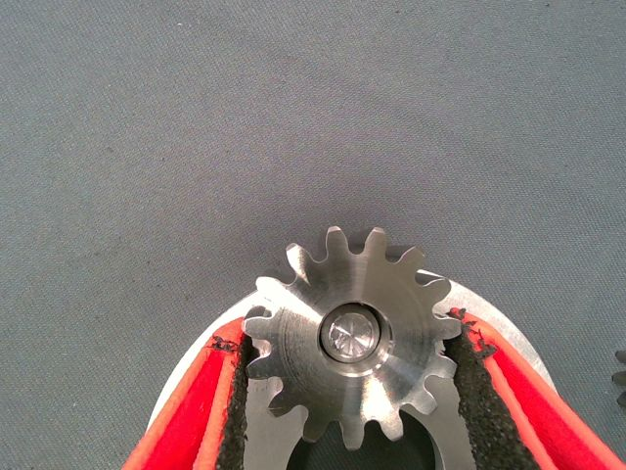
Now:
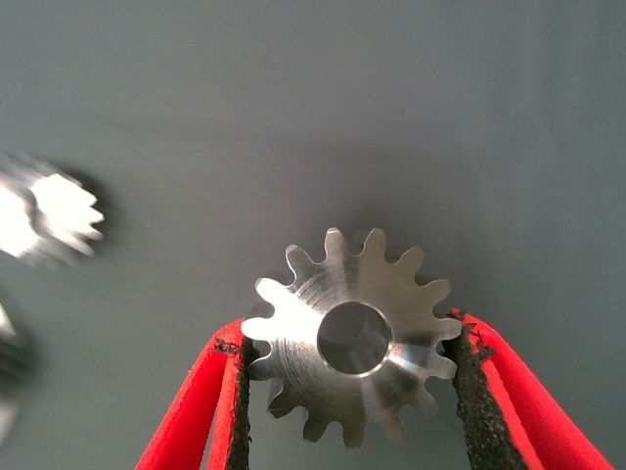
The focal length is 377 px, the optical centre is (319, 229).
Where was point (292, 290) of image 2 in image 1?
moved
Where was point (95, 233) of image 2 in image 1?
out of view
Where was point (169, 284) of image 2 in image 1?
out of view
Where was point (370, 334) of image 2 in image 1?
moved
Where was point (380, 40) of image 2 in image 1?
out of view
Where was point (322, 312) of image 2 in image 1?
moved
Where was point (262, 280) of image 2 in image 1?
moved
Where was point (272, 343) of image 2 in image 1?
moved
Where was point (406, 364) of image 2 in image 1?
moved
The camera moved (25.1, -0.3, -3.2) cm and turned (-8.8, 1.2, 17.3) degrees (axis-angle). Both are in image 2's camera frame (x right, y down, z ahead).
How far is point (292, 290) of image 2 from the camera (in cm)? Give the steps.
Match in image 1: it moved, so can't triangulate
Estimated depth ≈ 8.1 cm
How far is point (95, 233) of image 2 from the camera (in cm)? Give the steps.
Match in image 1: out of view, so can't triangulate
Estimated depth ≈ 18.4 cm
